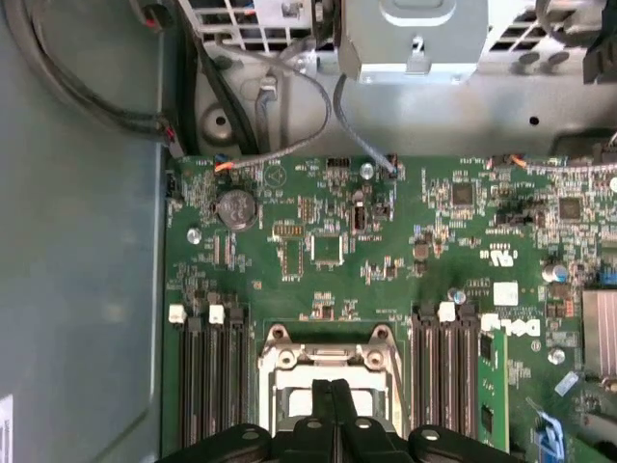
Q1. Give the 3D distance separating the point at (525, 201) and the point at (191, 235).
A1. The Euclidean distance from the point at (525, 201) to the point at (191, 235) measures 18.3 centimeters.

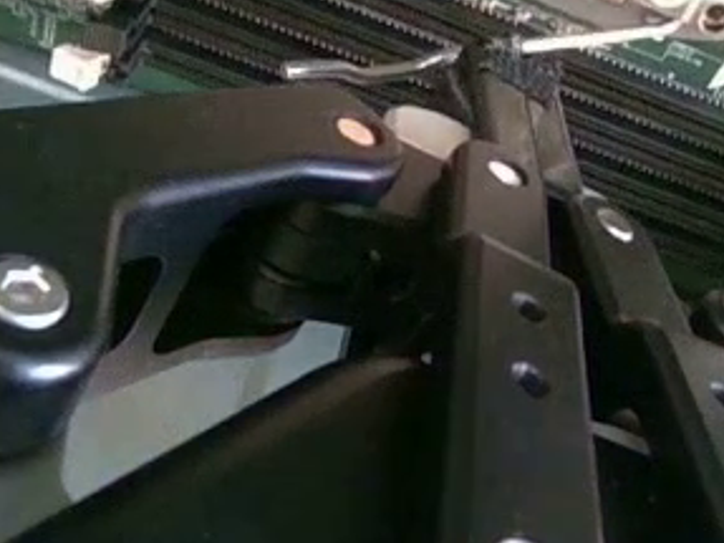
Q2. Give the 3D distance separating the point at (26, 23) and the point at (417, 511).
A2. The Euclidean distance from the point at (26, 23) to the point at (417, 511) measures 16.1 centimeters.

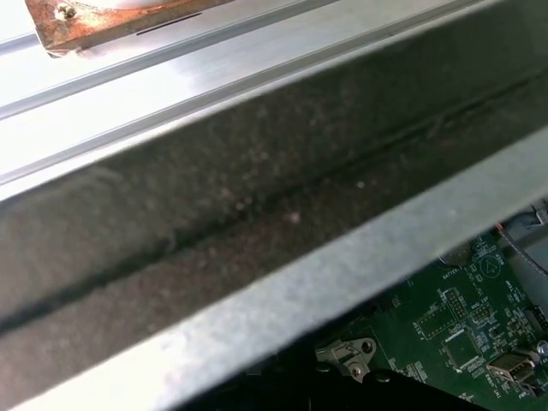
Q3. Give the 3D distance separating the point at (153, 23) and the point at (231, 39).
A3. The Euclidean distance from the point at (153, 23) to the point at (231, 39) measures 5.0 centimeters.

